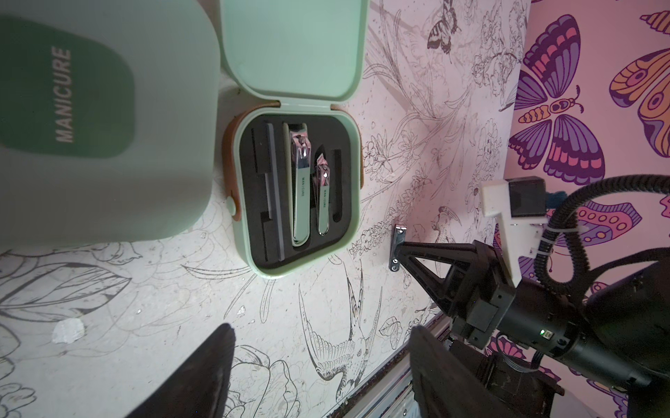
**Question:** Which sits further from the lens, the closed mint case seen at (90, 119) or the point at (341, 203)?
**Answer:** point at (341, 203)

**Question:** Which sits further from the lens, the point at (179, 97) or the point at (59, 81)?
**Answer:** point at (179, 97)

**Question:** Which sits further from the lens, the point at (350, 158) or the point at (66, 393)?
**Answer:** point at (350, 158)

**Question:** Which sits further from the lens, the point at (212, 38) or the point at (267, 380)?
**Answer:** point at (267, 380)

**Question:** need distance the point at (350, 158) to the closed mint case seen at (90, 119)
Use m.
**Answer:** 0.157

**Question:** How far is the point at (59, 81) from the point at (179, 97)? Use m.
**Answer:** 0.038

